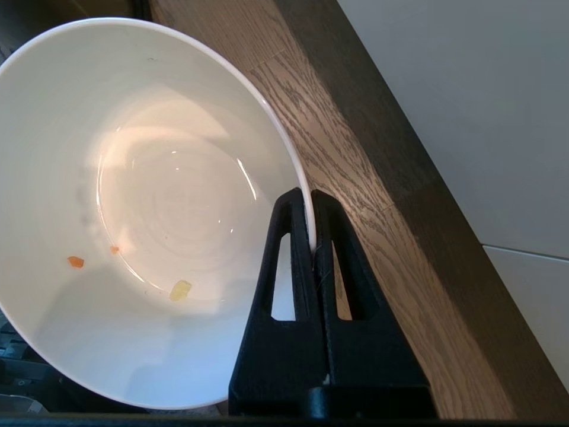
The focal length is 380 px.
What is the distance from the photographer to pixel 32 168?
15.0 centimetres

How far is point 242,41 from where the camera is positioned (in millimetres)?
633

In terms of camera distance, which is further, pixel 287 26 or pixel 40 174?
pixel 287 26

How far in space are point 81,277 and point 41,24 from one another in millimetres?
412

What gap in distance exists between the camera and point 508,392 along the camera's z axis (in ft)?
2.139

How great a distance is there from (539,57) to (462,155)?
173 millimetres

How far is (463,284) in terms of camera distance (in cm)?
64.6

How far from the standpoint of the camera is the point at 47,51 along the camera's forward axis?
0.396 feet

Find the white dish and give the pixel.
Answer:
(133,207)

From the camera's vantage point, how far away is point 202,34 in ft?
2.070

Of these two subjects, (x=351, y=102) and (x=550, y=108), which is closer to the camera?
(x=550, y=108)

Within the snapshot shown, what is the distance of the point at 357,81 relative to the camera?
2.104ft

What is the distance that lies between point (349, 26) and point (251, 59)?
174mm

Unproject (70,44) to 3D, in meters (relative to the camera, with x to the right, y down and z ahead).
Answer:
(-0.069, -0.054, 0.121)

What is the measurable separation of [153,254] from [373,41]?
43.9 cm

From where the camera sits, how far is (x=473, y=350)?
64.9 cm

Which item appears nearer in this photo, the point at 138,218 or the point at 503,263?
the point at 138,218

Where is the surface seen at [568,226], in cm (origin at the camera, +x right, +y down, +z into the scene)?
(26.4, 1.2, 36.0)
